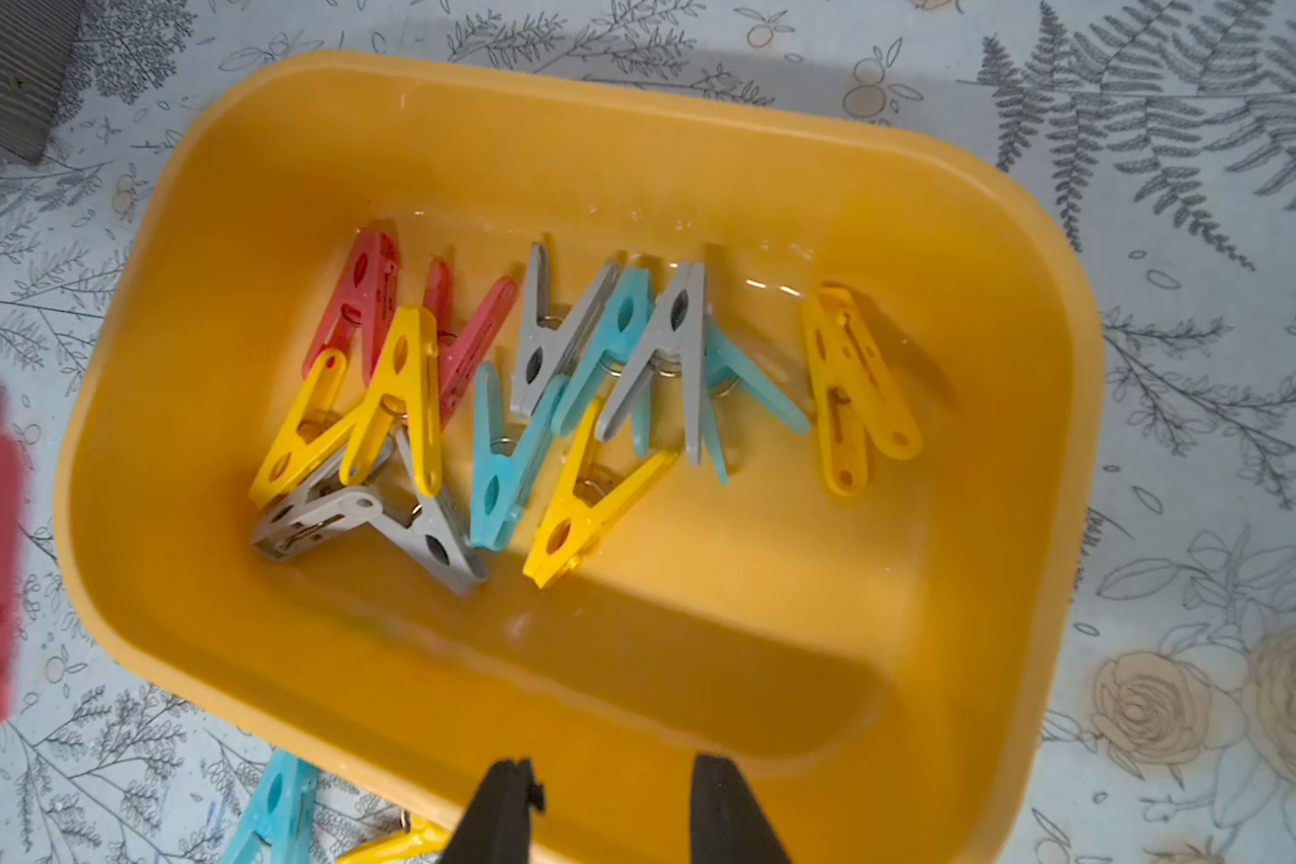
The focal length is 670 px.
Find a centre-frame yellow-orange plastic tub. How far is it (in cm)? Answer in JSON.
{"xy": [806, 632], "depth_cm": 19.5}
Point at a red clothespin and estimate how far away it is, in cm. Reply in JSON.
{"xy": [364, 290], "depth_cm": 23.4}
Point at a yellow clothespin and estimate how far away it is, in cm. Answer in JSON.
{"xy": [851, 381], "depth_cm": 18.6}
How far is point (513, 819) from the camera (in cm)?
8.1
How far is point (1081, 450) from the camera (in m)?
0.13
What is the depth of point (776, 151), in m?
0.16
